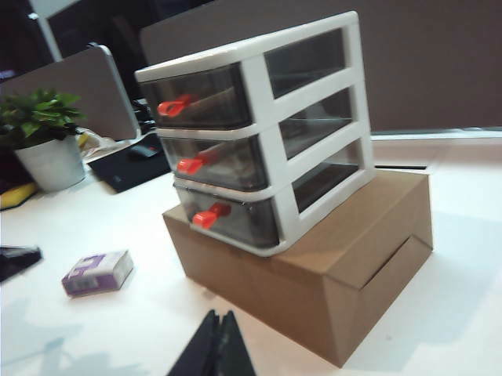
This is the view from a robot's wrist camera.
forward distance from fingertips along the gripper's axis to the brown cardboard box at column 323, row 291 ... 12.2 centimetres
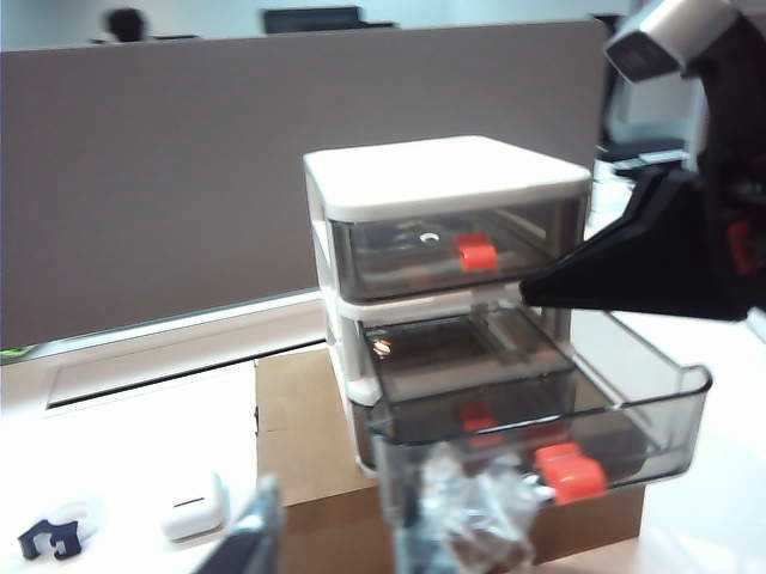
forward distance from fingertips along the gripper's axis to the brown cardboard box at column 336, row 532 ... 14.2 centimetres
